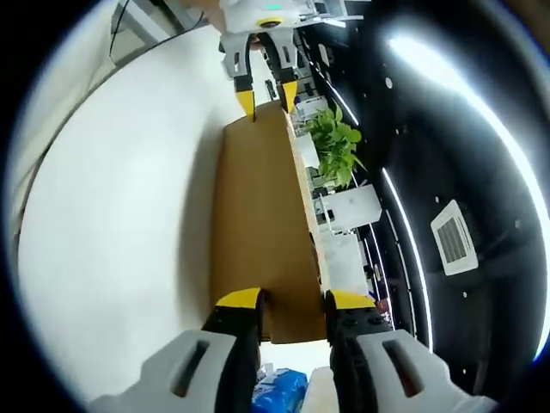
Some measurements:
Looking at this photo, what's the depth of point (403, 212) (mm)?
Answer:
3427 mm
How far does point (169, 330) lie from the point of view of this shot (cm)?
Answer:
8.3 cm
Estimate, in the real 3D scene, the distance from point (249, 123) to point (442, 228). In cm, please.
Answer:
293.5 cm
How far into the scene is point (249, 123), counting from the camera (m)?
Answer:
0.227 m
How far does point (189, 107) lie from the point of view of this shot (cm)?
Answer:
16.9 cm
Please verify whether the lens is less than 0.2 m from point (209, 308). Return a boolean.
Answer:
True
